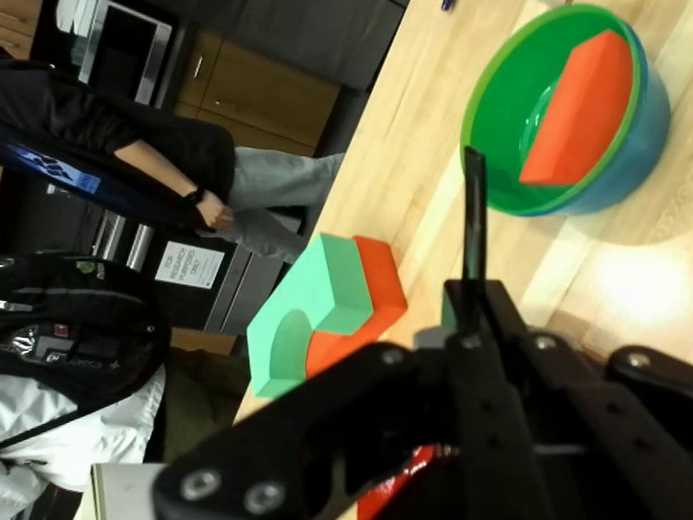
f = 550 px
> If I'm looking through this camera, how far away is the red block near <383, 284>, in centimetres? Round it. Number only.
46
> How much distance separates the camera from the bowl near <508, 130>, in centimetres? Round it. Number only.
36
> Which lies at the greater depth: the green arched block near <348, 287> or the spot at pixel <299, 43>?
spot at pixel <299, 43>
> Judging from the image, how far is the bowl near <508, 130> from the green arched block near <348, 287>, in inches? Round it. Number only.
7
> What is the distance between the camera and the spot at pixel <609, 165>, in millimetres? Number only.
261
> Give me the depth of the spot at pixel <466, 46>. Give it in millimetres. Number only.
465
